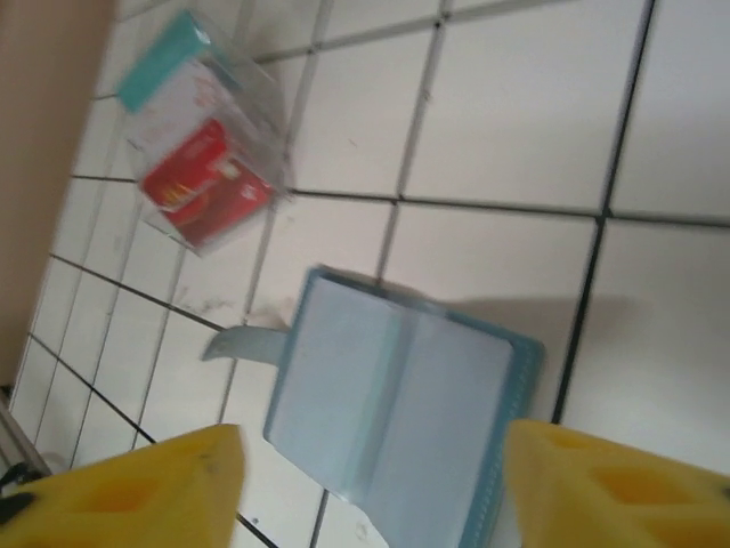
**Question:** does the cards at (205,148) exceed 10 centimeters in distance from the camera
**Answer:** Yes.

**Question:** What's the extra depth of the spot at pixel (358,160) beyond the spot at pixel (459,442)? Use a full sentence.
**Answer:** The difference in camera distance, the spot at pixel (358,160) minus the spot at pixel (459,442), is 7.5 centimeters.

**Question:** How far off is the spot at pixel (331,259) from whoever took this picture? Answer in a sentence.
**Answer:** The camera's distance to the spot at pixel (331,259) comes out to 25.8 centimeters.

**Question:** I'm wondering how far the cards at (205,148) is from the spot at pixel (322,346). Use a full sentence.
**Answer:** The straight-line distance between the spot at pixel (322,346) and the cards at (205,148) is 14.3 centimeters.

**Question:** Looking at this photo, what's the depth of the spot at pixel (684,493)? Use a full sentence.
**Answer:** The spot at pixel (684,493) appears at a camera distance of 6.3 centimeters.

**Question:** What is the true 3D distance from the spot at pixel (202,319) to the spot at pixel (459,442)? Use a full sentence.
**Answer:** distance from the spot at pixel (202,319) to the spot at pixel (459,442) is roughly 21.6 centimeters

**Question:** Work out whether the spot at pixel (322,346) or the spot at pixel (202,319) is the more distant one. Use a full sentence.
**Answer:** Looking at the spot at pixel (322,346) and the spot at pixel (202,319), the one further back is the spot at pixel (202,319).

